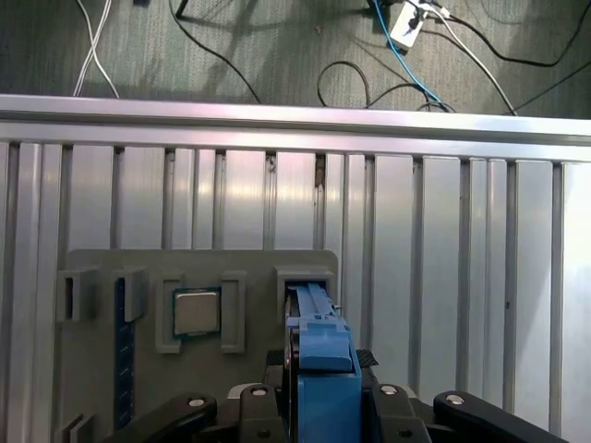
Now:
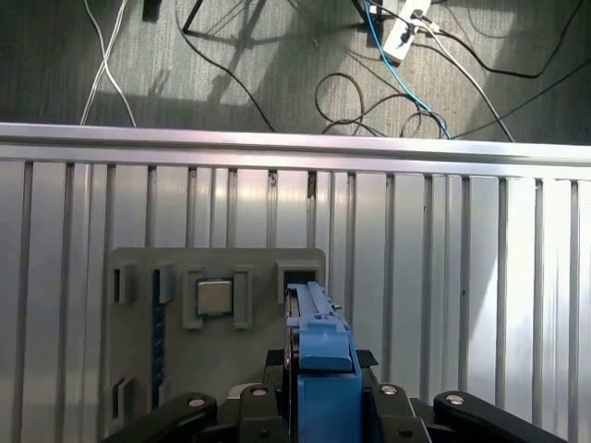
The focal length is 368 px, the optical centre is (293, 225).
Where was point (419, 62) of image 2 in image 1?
[428, 50]
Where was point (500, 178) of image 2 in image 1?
[554, 163]
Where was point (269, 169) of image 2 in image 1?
[266, 151]
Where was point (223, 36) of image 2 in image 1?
[220, 22]
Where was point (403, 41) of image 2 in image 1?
[411, 28]
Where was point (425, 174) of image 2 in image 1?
[461, 158]
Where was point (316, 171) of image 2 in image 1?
[325, 153]
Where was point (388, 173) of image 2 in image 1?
[415, 157]
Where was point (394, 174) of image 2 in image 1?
[423, 158]
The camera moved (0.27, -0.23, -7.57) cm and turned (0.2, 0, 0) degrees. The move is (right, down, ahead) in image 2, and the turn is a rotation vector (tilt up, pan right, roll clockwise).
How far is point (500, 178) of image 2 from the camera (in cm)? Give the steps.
Match in image 1: (554, 163)
Lens distortion: small
Corrected for the turn = (554, 163) rotated by (-0.2, 0, 0) degrees = (554, 164)
Parallax in x = 554 - 500 = 54 px
Pixels from centre = 554 - 293 = 261 px
Depth = (focal length * move right - pixels from centre * move ahead) / parallax = (368 * 0.27 - 261 * (-7.57)) / 54 = (99.36 - (-1975.77)) / 54 = 2075.13 / 54 = 38.4 cm
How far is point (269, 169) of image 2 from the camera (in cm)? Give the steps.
Match in image 1: (266, 151)
Lens distortion: small
Corrected for the turn = (266, 151) rotated by (-0.2, 0, 0) degrees = (266, 152)
Parallax in y = 152 - 169 = -17 px
Pixels from centre = 152 - 225 = -73 px
Depth = (focal length * move down - pixels from centre * move ahead) / parallax = (368 * (-0.23) - (-73) * (-7.57)) / (-17) = (-84.64 - 552.61) / (-17) = -637.25 / (-17) = 37.5 cm
